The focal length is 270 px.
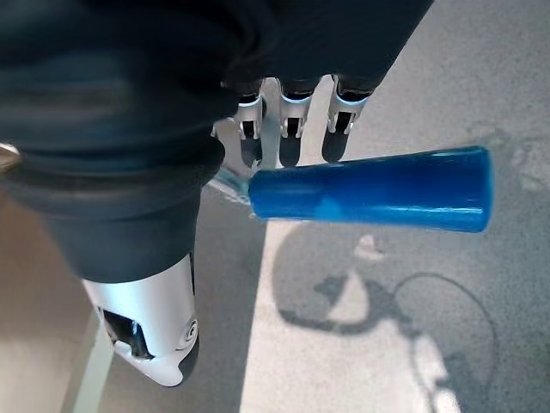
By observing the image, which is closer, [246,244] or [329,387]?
[329,387]

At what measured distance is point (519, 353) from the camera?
1.083 feet

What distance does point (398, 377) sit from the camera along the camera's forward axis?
0.37 m

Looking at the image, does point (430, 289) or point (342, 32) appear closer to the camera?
point (342, 32)

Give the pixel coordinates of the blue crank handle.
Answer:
[369, 188]

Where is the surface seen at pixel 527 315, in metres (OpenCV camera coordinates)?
(0.333, 0.120, 0.339)

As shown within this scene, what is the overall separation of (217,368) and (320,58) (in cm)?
49.5

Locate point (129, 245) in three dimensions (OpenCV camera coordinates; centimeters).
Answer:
(-3.8, 0.7, 7.6)

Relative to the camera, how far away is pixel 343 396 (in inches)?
14.99

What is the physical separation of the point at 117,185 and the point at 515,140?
1.789 feet

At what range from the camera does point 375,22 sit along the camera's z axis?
0.07m

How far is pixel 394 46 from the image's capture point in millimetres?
78

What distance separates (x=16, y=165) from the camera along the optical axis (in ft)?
0.21

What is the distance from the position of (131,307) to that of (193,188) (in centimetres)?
4.7

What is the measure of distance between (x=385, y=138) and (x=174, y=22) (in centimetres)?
50.1

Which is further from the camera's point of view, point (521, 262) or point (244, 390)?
point (244, 390)

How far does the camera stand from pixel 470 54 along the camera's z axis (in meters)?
0.47

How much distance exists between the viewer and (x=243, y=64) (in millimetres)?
72
